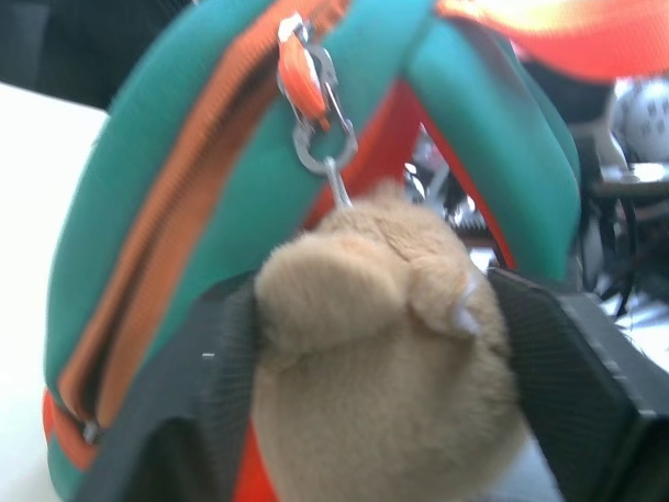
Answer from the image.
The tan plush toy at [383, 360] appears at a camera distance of 0.08 m.
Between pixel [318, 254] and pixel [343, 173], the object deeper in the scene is pixel [343, 173].
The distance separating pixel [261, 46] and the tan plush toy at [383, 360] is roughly 0.07 m.
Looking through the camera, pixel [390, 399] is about 0.08 m away.
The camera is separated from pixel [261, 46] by 0.10 m.
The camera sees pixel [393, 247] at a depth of 0.09 m.
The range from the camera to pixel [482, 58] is 0.11 m.
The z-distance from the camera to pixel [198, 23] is 0.10 m.
